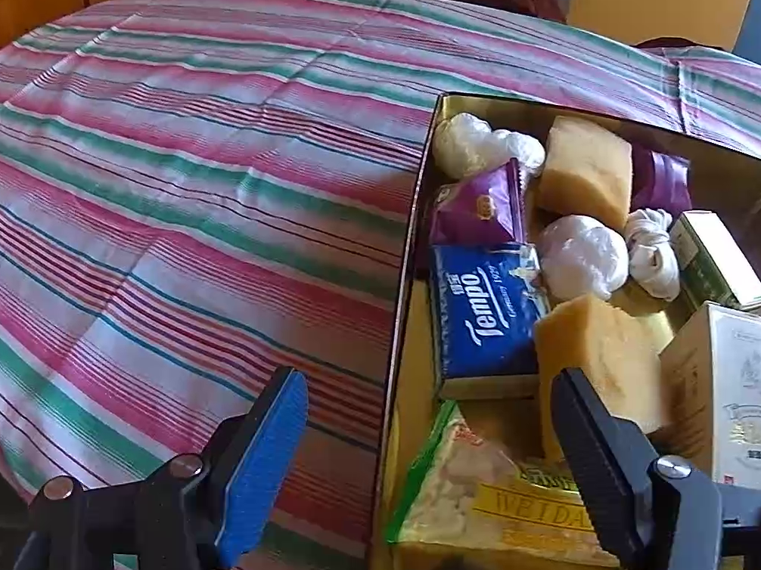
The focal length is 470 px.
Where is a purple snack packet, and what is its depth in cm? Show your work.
Pixel: (477, 210)
Opposite edges: (433, 207), (521, 200)
Span in pixels = √((521 − 433)² + (207 − 200)²) = 88 px
Actual span ≈ 4.6 cm
Depth = focal length × actual span / span in pixels = 470 × 4.6 / 88 = 24.6 cm
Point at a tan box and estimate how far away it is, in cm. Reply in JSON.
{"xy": [730, 374], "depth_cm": 15.8}
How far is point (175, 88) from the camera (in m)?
0.356
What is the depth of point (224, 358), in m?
0.202
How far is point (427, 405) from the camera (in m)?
0.198
